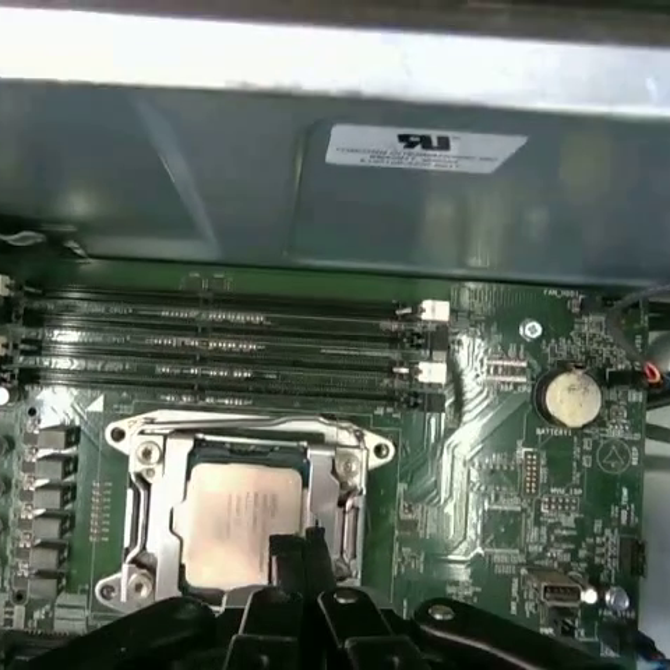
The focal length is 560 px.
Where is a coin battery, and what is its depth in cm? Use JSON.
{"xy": [570, 398], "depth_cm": 19.3}
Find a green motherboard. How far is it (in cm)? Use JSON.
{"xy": [493, 462], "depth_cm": 19.8}
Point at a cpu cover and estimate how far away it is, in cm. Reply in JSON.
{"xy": [147, 468], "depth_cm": 19.3}
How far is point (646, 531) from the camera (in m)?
0.212
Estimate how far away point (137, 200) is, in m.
0.132
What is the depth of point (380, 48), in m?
0.051
